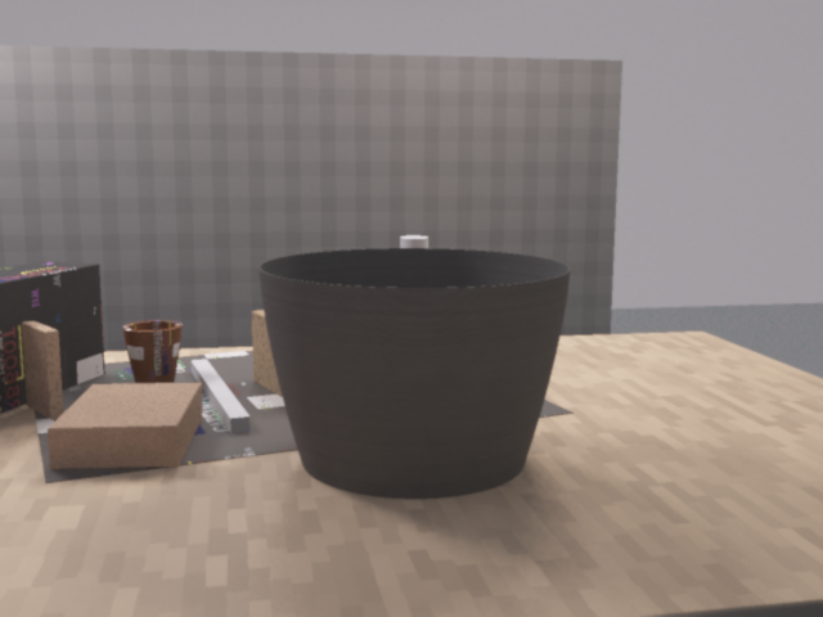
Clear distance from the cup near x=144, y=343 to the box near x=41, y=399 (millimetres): 77 mm
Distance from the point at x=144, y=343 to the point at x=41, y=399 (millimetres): 102 mm
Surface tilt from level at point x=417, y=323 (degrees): 84 deg
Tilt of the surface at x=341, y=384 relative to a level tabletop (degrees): 79 deg
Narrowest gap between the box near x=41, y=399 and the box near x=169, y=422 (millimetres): 28 mm
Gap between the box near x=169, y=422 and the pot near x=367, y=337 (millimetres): 76 mm
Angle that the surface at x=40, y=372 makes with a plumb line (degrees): 0 deg
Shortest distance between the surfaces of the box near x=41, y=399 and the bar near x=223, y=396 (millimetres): 123 mm
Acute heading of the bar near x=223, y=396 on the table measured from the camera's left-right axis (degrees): 69 deg
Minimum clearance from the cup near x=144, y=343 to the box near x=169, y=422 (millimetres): 78 mm
